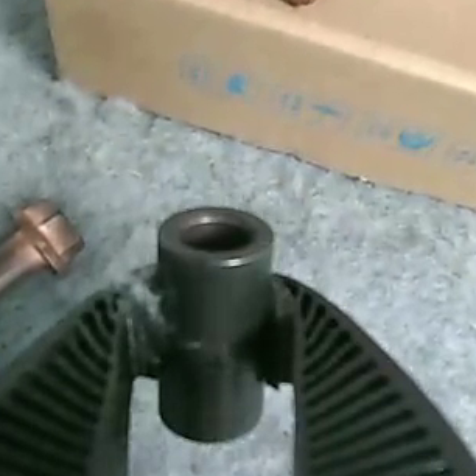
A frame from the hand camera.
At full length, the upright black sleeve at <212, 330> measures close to 4 cm.
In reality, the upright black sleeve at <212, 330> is 2 cm wide.
